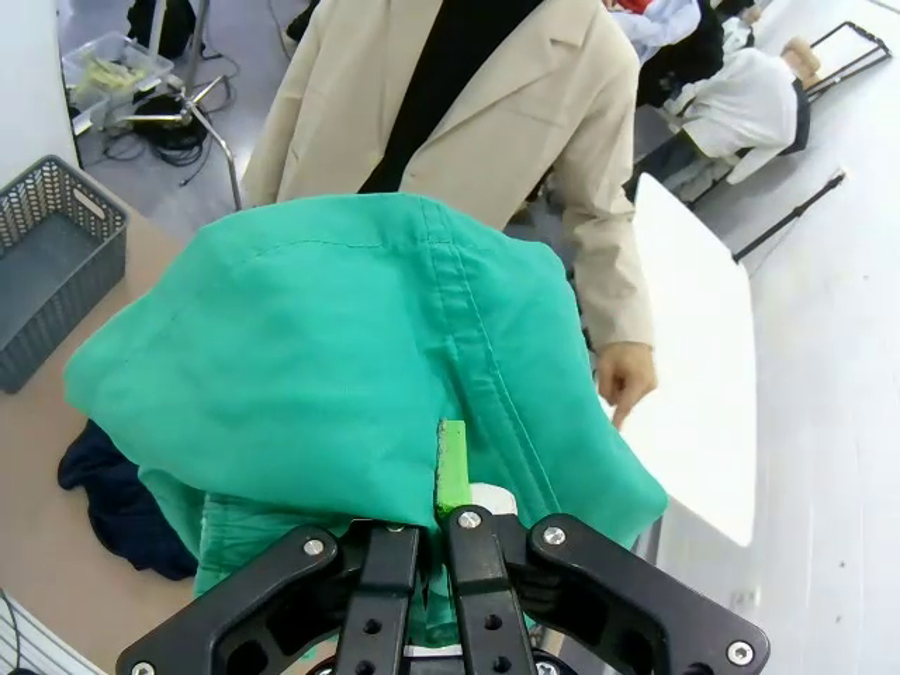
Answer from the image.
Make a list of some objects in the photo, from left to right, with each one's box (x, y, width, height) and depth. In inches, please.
- dark gray plastic basket: [0, 156, 127, 238]; 25.5 in
- navy blue cloth: [58, 420, 139, 161]; 19.7 in
- clear plastic bin: [62, 32, 111, 92]; 73.9 in
- white table: [623, 176, 134, 370]; 44.9 in

